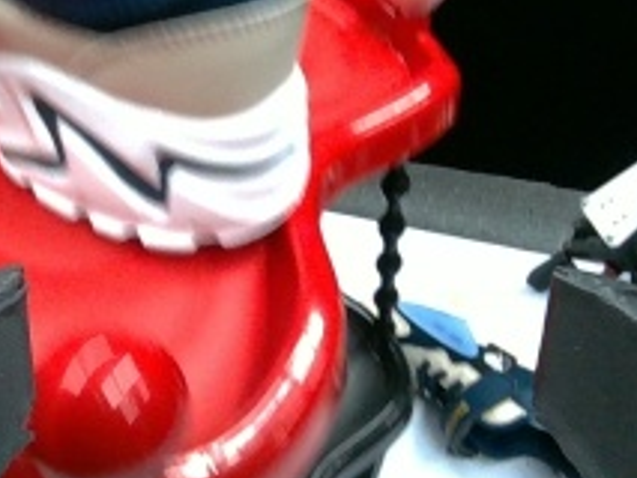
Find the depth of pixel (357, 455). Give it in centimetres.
~38 cm
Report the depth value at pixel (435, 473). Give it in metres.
~0.49 m
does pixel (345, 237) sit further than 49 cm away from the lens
yes
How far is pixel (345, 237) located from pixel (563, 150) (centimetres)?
~107 cm
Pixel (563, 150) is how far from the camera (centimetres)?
~161 cm
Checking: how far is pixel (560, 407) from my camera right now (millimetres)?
~98 mm
